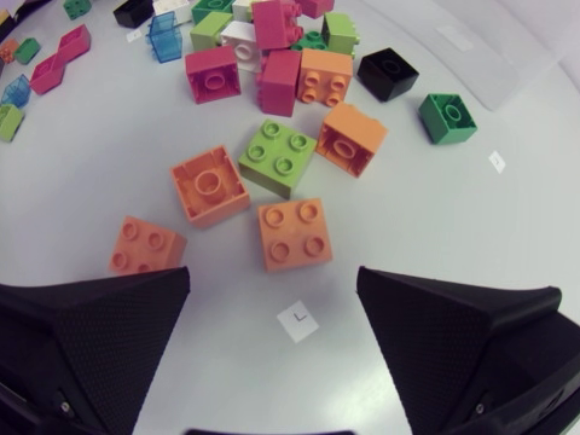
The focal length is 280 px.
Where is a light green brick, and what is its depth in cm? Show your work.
Pixel: (278, 154)
Opposite edges: (248, 143), (303, 170)
Size in the image = √((303 - 248)² + (170 - 143)²) = 61 px
True size ≈ 3.2 cm
Depth = focal length · true size / size in the image = 280 · 3.2 / 61 = 14.7 cm
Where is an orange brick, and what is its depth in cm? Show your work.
Pixel: (294, 233)
Opposite edges: (259, 240), (326, 228)
Size in the image = √((326 - 259)² + (240 - 228)²) = 68 px
True size ≈ 3.2 cm
Depth = focal length · true size / size in the image = 280 · 3.2 / 68 = 13.2 cm
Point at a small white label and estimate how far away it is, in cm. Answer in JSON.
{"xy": [297, 320], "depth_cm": 13.2}
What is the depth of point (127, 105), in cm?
17.6
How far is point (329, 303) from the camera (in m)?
0.135
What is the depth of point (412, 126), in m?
0.173
